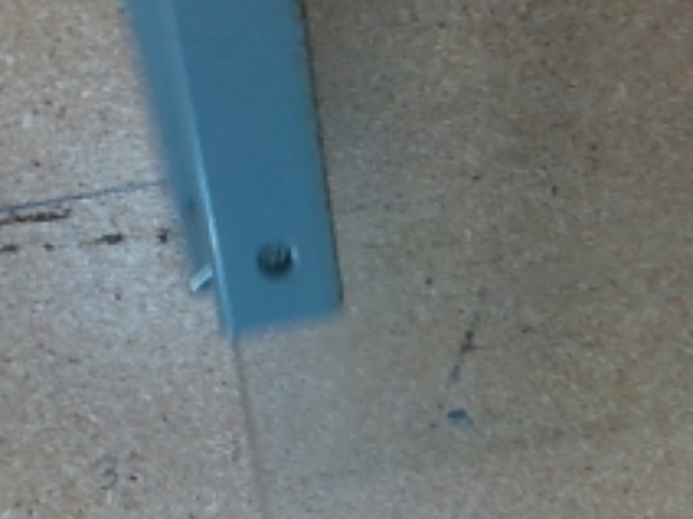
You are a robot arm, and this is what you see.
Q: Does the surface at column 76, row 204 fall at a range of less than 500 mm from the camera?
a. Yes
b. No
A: a
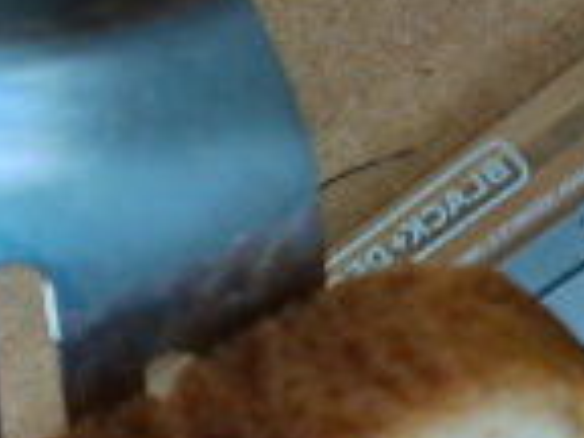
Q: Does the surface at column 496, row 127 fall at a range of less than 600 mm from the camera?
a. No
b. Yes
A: b
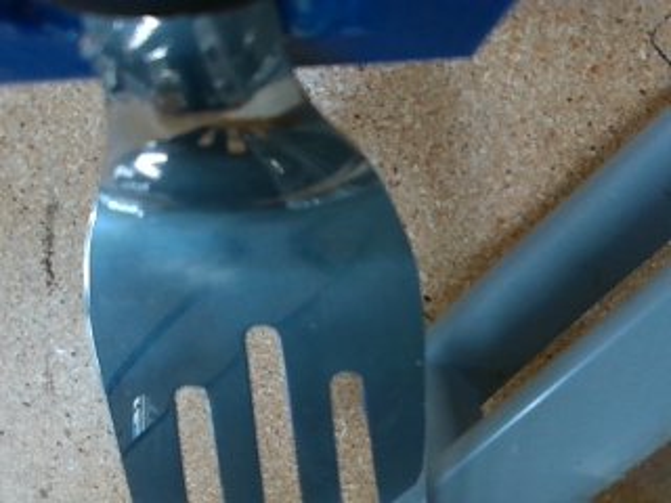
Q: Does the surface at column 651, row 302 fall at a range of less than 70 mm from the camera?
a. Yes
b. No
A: b
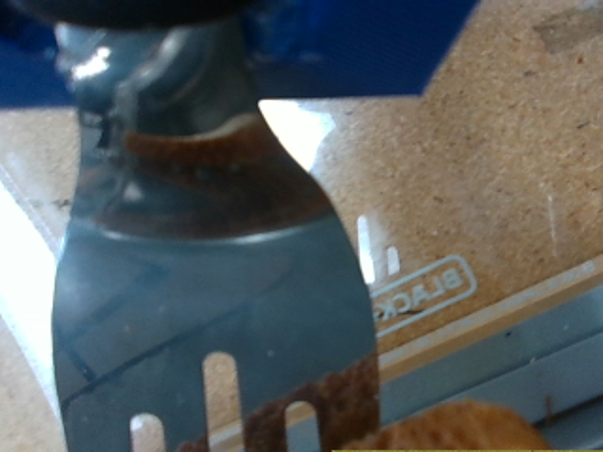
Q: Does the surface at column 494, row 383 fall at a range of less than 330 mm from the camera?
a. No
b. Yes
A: b
